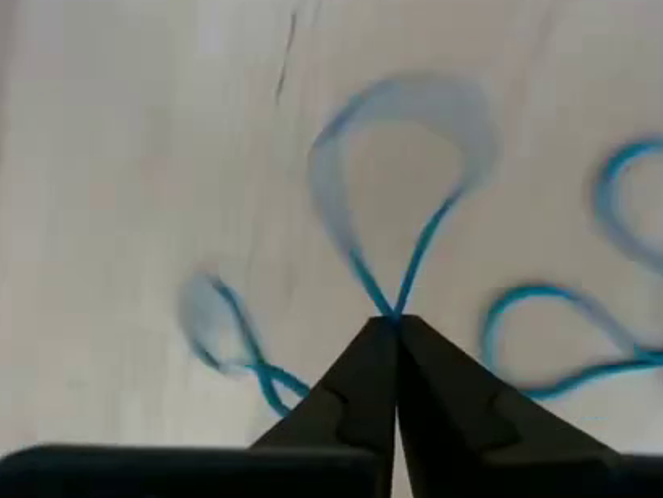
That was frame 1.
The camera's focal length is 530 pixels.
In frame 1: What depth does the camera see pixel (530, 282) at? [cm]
16.4 centimetres.
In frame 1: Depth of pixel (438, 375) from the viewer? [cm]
7.7 centimetres.
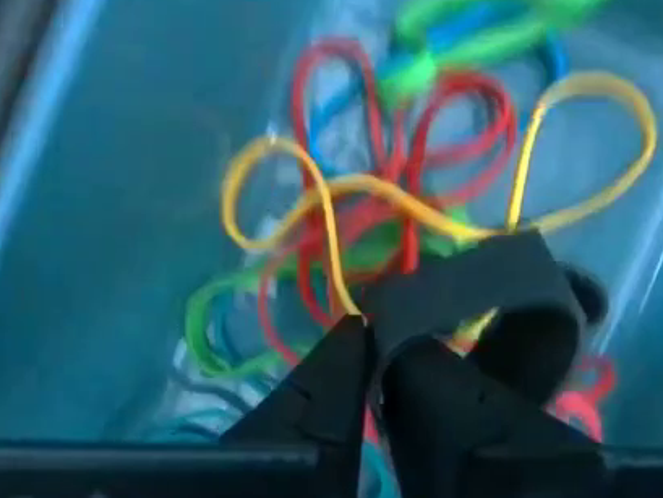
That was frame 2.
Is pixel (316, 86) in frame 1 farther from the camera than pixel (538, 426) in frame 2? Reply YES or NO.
YES.
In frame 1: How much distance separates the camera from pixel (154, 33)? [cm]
14.5 centimetres.
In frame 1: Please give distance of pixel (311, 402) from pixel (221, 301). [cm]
10.6 centimetres.
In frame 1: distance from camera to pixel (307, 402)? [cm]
6.8 centimetres.
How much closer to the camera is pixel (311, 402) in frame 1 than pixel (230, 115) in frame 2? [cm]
5.7 centimetres.
